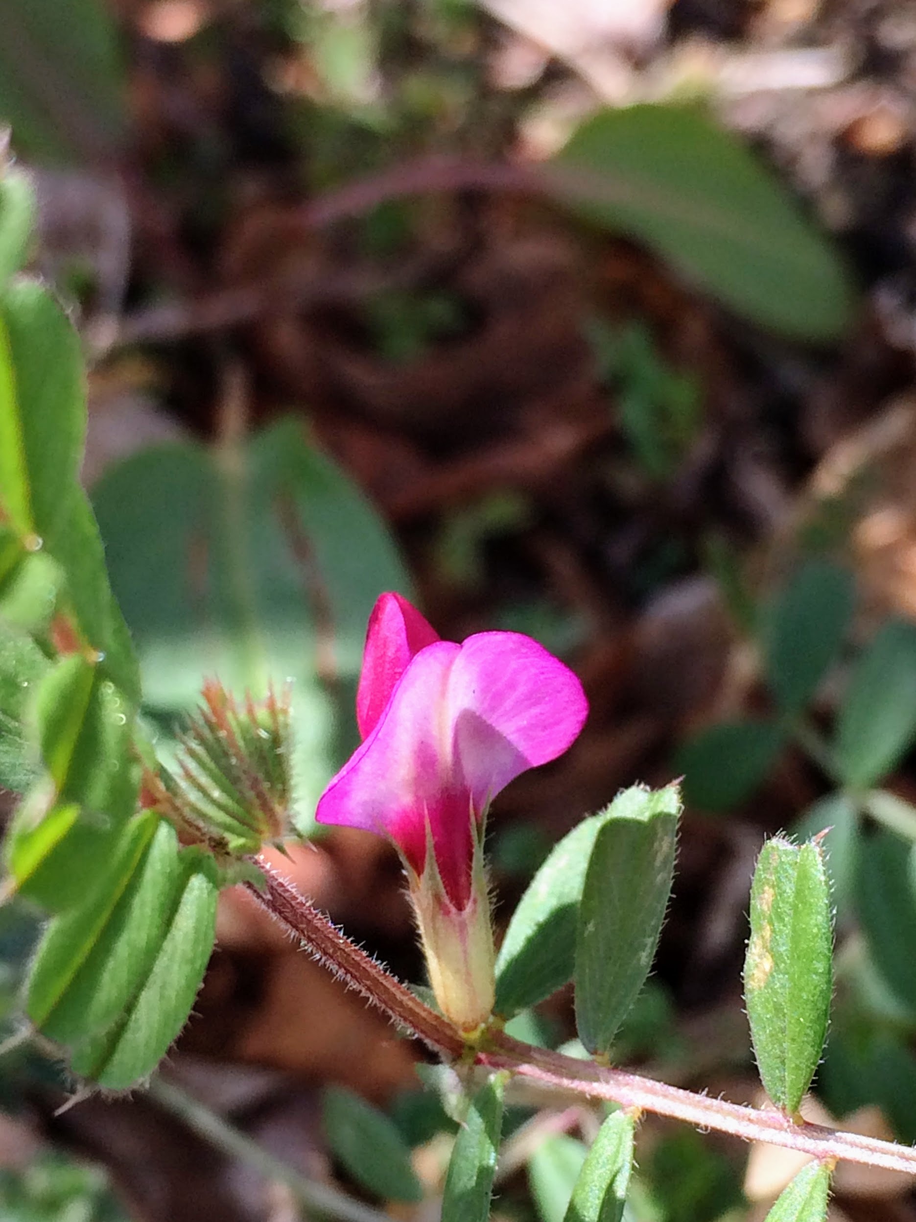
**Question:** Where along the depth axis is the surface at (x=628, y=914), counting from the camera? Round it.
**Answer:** About 9cm from the camera.

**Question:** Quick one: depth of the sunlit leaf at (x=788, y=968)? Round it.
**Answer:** Somewhere near 9cm.

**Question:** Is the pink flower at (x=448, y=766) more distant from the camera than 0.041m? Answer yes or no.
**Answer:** Yes

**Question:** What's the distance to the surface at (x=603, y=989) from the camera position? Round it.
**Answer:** 9cm from the camera.

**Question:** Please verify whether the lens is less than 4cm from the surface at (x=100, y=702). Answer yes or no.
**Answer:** No

